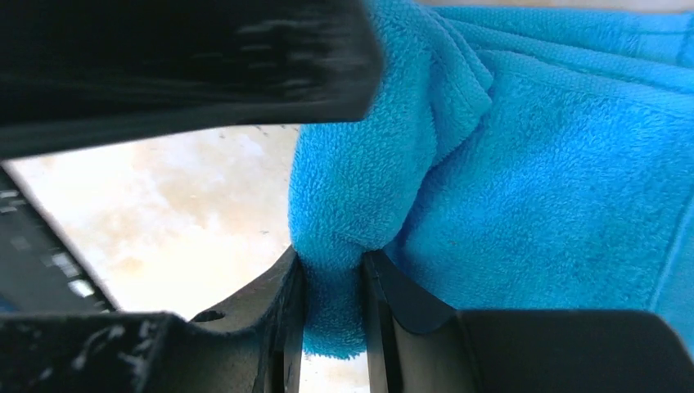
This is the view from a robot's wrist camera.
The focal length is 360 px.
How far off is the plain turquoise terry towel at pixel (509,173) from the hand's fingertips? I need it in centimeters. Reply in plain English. From the fingertips, the distance to the plain turquoise terry towel at pixel (509,173) comes to 7.2 cm.
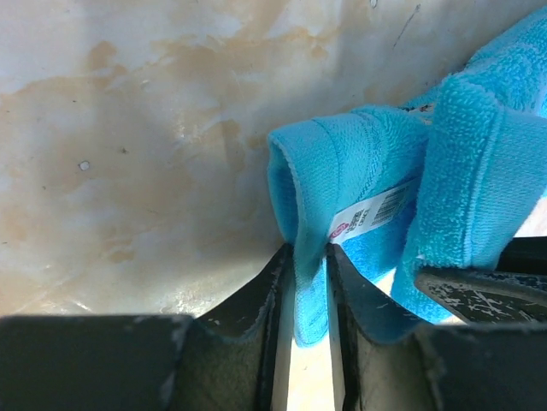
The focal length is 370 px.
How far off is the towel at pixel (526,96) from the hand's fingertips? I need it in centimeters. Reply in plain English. From the fingertips, the distance to the towel at pixel (526,96) comes to 9.5 cm.
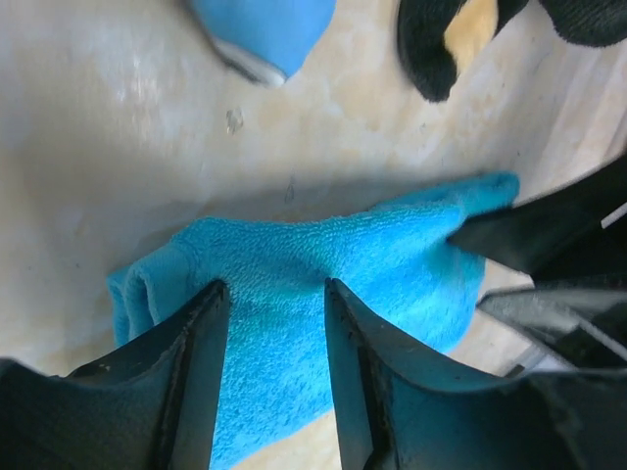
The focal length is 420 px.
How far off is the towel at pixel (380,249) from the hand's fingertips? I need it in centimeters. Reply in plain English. From the fingertips, the distance to the towel at pixel (380,249) comes to 5.8 cm.
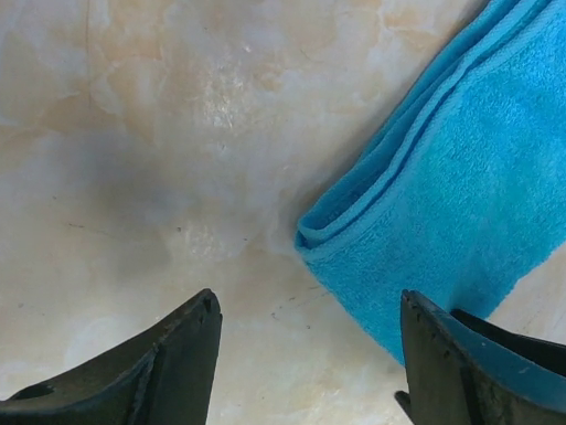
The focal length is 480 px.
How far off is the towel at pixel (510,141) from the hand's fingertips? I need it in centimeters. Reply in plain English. From the fingertips, the distance to the towel at pixel (510,141) comes to 12.3 cm.
